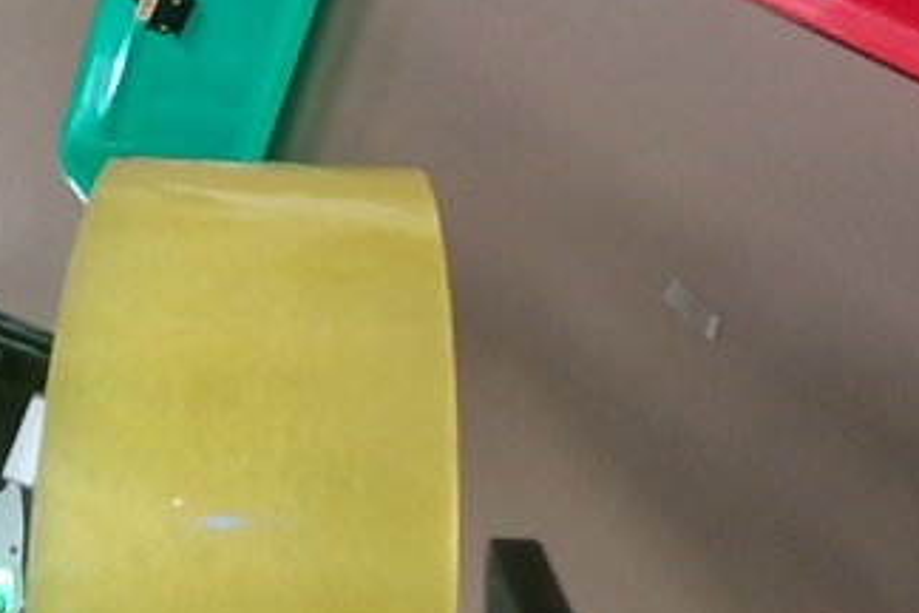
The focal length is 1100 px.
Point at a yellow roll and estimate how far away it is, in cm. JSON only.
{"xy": [245, 517], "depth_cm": 13.7}
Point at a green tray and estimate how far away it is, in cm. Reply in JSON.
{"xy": [199, 92], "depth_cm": 77.3}
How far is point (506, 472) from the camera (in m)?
0.50
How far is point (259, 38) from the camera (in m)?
0.72
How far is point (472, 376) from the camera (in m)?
0.53
